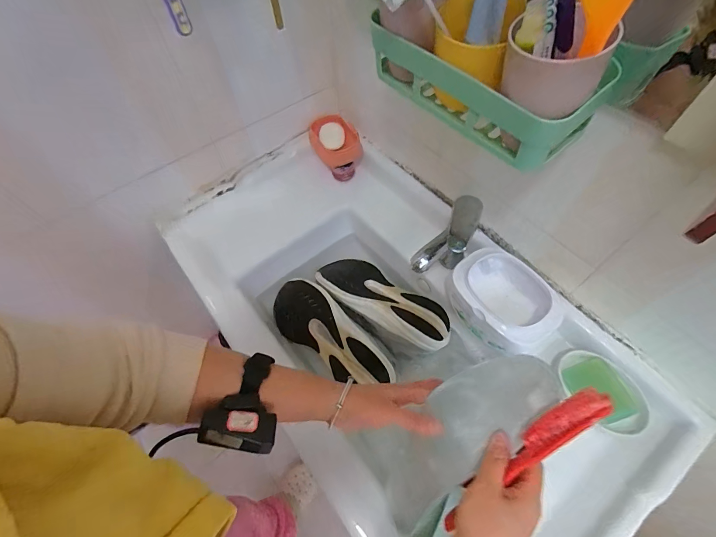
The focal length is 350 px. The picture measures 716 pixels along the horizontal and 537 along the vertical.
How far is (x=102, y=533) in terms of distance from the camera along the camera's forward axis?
18.7 centimetres

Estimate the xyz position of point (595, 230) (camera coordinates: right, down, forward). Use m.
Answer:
(0.305, -0.049, 0.454)

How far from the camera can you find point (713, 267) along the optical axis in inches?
14.46

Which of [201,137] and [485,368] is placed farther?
[201,137]

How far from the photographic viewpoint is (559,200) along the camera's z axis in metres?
0.466

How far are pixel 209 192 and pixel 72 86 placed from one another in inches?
10.24

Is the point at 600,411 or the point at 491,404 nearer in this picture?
the point at 600,411

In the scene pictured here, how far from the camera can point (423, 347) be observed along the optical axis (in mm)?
624

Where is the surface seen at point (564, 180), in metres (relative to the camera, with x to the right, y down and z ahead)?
(0.258, -0.110, 0.440)

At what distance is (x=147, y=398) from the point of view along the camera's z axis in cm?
32.4

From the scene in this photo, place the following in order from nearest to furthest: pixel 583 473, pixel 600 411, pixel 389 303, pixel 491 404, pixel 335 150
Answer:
1. pixel 600 411
2. pixel 491 404
3. pixel 583 473
4. pixel 389 303
5. pixel 335 150

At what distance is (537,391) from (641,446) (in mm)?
234

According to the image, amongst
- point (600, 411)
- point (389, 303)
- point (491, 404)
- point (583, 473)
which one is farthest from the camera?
point (389, 303)

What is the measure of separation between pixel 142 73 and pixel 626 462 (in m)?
0.889

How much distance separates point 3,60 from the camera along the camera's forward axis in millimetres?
495

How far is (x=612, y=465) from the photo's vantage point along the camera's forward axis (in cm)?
46.7

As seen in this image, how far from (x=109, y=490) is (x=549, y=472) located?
1.738 ft

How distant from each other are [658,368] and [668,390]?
3.0cm

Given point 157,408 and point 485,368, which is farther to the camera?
point 485,368

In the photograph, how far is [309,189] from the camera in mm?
759

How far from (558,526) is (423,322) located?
32.3 cm

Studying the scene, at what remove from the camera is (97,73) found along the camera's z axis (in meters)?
0.529

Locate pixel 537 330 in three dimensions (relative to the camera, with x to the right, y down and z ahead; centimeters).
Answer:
(25.0, 8.6, 49.3)
